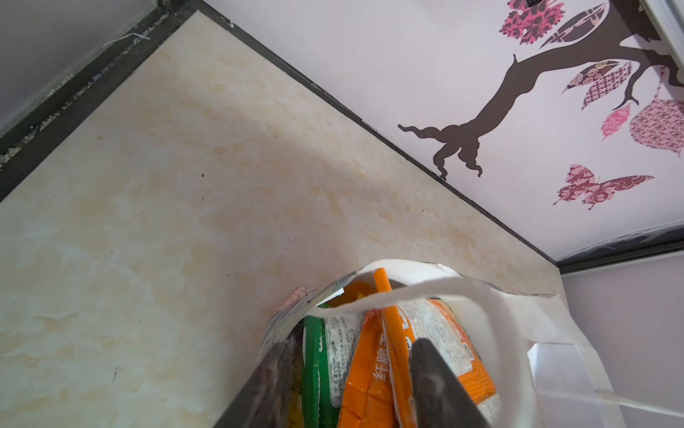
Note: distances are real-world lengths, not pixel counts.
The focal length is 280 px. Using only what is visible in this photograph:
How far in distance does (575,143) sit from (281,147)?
23.84 inches

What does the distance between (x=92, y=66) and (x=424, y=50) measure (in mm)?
497

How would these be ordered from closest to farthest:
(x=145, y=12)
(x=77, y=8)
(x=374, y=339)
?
1. (x=374, y=339)
2. (x=77, y=8)
3. (x=145, y=12)

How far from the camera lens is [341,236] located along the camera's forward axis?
0.445m

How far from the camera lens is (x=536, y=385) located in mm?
223

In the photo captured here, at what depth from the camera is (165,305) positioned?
0.967 ft

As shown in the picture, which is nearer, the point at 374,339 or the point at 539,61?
the point at 374,339

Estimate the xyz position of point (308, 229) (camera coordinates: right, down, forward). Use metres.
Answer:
(-0.050, 0.020, 0.417)

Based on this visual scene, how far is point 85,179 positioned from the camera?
293mm

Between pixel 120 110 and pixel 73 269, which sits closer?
pixel 73 269

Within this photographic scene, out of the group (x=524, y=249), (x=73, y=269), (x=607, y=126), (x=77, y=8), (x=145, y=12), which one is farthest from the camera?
(x=524, y=249)

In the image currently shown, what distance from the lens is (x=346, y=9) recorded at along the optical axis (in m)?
0.441

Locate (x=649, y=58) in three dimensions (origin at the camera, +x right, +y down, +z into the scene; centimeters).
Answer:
(49.2, -23.2, 41.8)

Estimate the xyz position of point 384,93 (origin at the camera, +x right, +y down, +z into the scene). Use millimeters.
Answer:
(86, -228, 547)

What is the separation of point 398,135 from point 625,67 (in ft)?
1.291

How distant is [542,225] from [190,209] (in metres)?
0.880

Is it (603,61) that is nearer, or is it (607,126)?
(603,61)

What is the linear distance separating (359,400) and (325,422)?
2.2 cm

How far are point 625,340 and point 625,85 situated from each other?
621mm

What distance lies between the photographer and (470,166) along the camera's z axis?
0.661 meters

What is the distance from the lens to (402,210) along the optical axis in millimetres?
546

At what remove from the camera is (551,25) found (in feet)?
1.347

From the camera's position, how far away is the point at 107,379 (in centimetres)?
25.6
